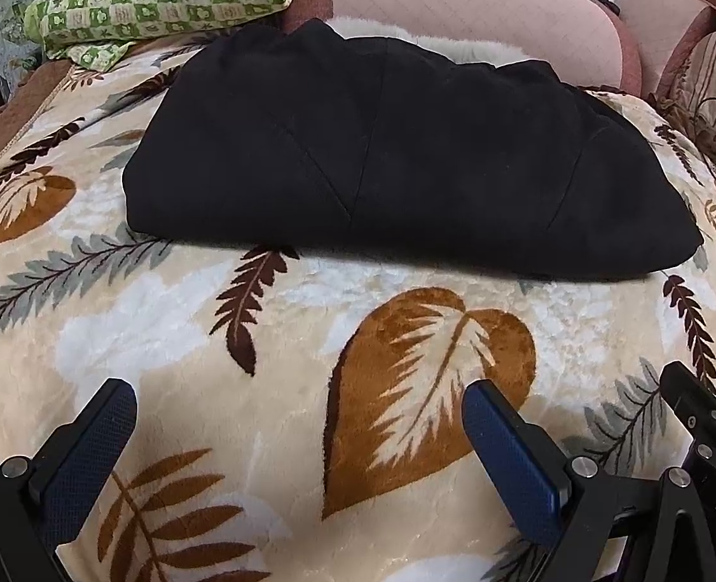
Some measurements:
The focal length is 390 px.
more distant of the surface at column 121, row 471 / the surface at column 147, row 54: the surface at column 147, row 54
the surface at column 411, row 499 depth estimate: 0.175 meters
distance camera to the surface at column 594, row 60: 0.599 meters
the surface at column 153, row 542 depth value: 0.147 meters
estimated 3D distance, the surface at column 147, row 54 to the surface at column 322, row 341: 0.622 meters
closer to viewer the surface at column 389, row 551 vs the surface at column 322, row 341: the surface at column 389, row 551
